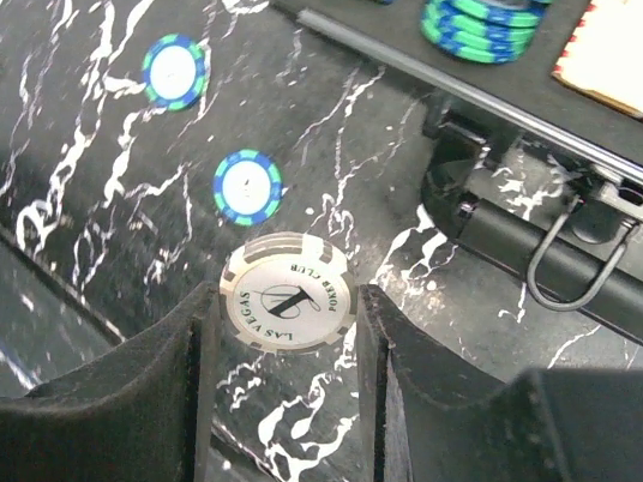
In camera coordinates, pixel (419,278) has a depth of 25.7 cm.
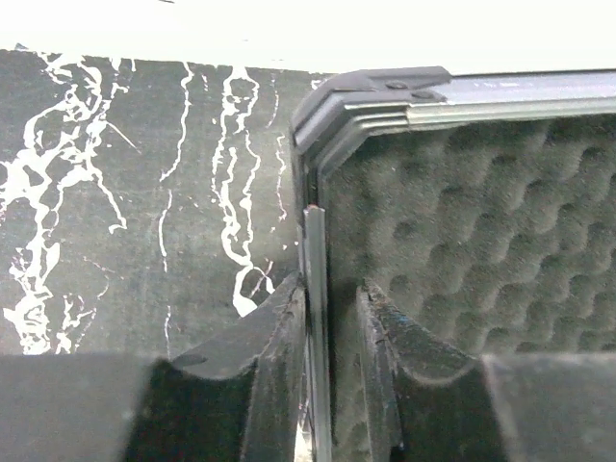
In camera coordinates, pixel (506,243) has a depth of 14.6 cm.
